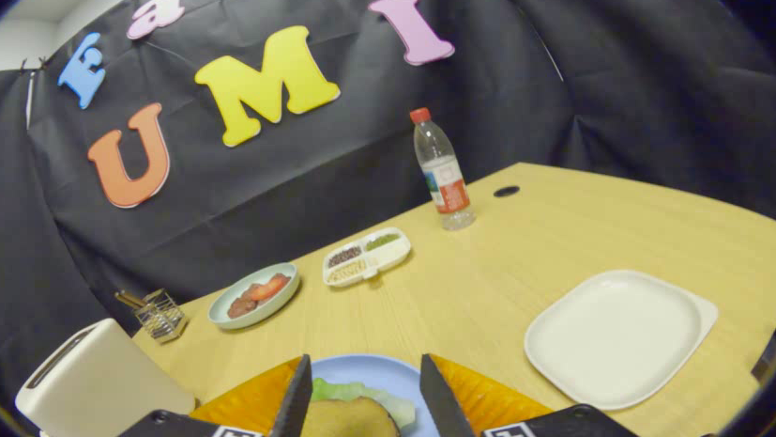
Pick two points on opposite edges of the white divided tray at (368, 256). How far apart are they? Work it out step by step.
Actual span ≈ 17.0 cm
Opposite edges: (322, 276), (409, 240)
Span in the image = √((409 - 322)² + (276 - 240)²) = 94 px
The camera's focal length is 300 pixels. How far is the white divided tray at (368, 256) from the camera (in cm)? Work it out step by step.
Distance from the camera = focal length · actual span / span in the image = 300 · 17.0 / 94 = 54.3 cm
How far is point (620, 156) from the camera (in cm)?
64.9
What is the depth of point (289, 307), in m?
0.476
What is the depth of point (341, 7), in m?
0.671
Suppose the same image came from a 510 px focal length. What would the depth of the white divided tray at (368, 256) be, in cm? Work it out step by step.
Distance from the camera = focal length · actual span / span in the image = 510 · 17.0 / 94 = 92.2 cm
